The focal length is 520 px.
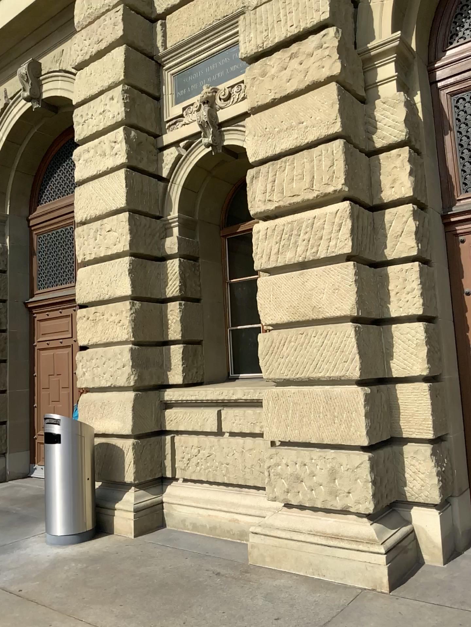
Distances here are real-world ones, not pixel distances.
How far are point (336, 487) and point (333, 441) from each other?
1.18 ft

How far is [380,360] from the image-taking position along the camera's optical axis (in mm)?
4398

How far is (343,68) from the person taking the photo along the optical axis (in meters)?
4.43

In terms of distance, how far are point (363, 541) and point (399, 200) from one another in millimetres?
2768

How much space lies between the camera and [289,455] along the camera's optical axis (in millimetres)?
4348

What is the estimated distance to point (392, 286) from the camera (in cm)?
446

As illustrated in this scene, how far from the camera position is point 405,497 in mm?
4414

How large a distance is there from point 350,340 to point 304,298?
0.52 meters

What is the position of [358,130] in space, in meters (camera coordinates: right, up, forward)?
(1.07, 1.53, 4.51)

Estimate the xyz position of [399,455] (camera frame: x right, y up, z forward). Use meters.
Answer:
(1.39, -1.26, 4.40)

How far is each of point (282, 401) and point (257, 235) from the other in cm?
146

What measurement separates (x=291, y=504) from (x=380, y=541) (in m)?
0.85

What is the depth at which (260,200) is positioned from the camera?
4598mm

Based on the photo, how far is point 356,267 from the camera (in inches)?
175

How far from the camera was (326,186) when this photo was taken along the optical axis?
4.35m

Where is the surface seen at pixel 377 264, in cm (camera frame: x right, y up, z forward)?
(122, 36, 445)

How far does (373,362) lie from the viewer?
4375mm
